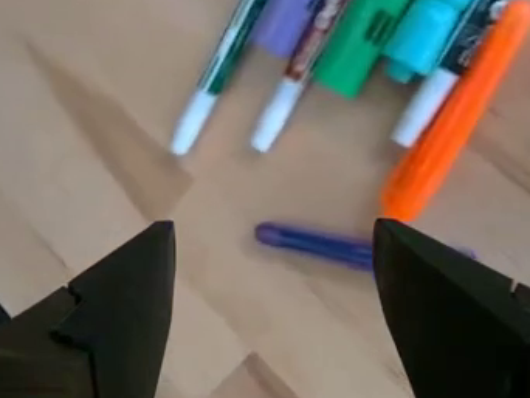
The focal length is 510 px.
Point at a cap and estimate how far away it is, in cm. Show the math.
Pixel: (290, 90)
Endpoints: (255, 149), (295, 83)
Apparent size = √((295 - 255)² + (149 - 83)²) = 77 px
True size ≈ 3.1 cm
Depth = focal length · true size / apparent size = 510 · 3.1 / 77 = 20.5 cm
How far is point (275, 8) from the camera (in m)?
0.188
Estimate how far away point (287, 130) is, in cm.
20.7
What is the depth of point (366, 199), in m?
0.199
